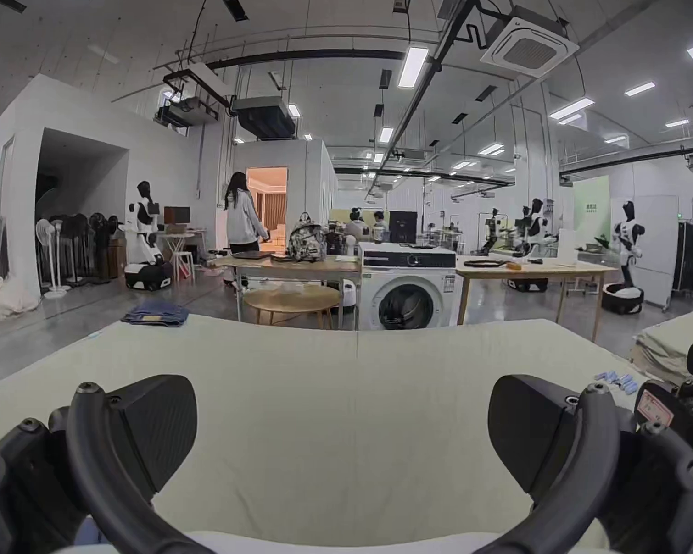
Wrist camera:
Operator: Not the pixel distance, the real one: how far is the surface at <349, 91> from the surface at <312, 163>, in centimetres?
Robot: 313.3 centimetres.
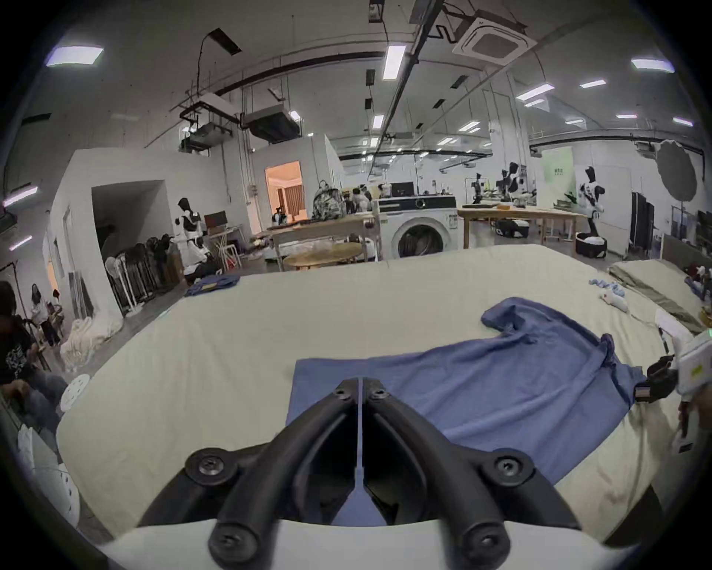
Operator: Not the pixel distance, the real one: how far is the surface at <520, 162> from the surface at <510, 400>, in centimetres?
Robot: 740.4 centimetres.
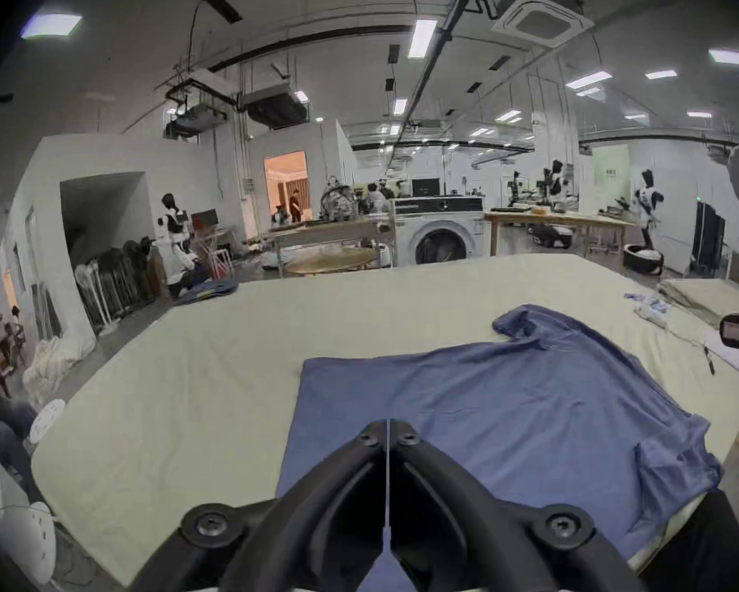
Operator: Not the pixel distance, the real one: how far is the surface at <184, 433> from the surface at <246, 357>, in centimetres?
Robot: 23.0 centimetres.
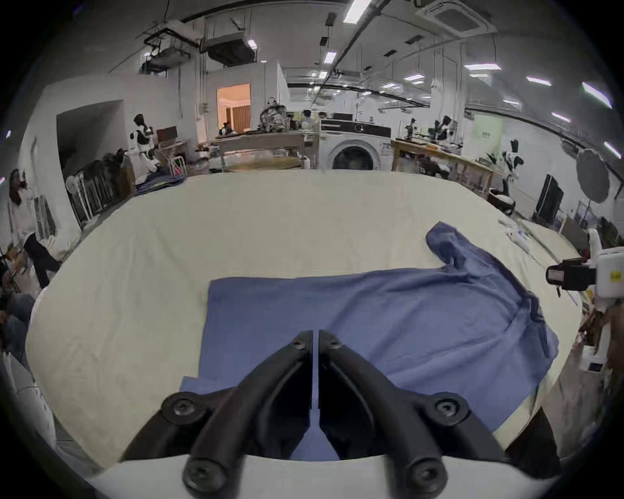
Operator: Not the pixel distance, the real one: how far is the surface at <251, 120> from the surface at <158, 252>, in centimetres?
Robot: 625.9 centimetres.
